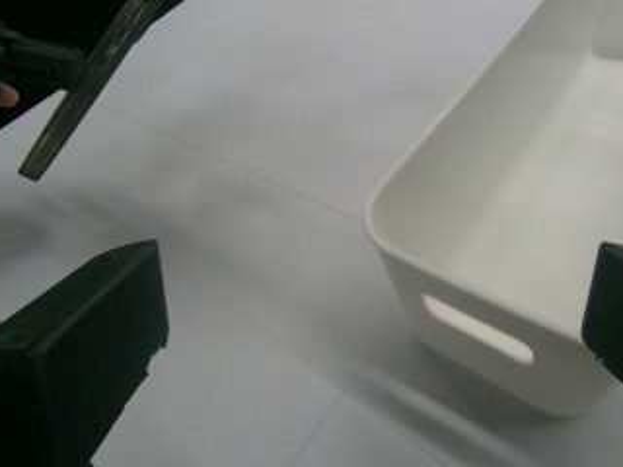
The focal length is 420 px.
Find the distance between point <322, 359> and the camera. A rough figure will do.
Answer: About 23 centimetres
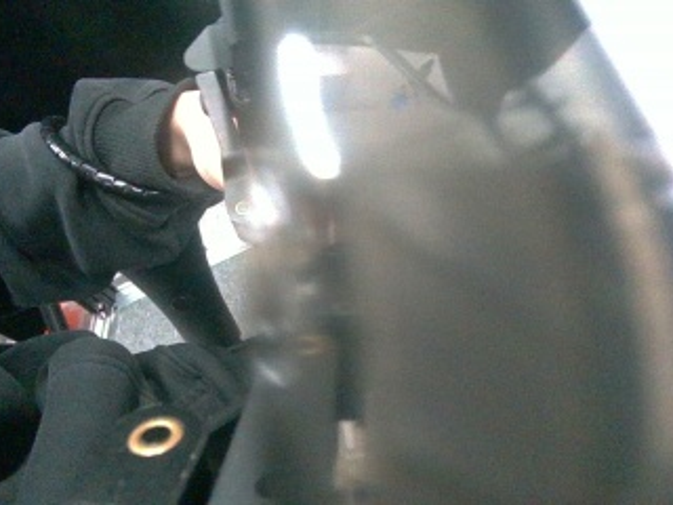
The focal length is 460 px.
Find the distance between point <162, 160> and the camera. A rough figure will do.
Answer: About 24 centimetres
